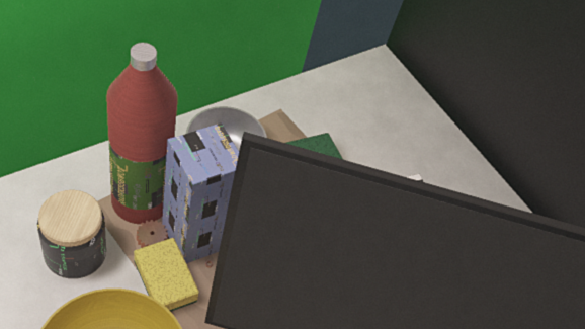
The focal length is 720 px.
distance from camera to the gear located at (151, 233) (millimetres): 1032
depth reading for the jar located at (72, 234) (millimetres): 904
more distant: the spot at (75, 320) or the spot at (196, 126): spot at (196, 126)
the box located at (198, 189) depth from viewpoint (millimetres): 877
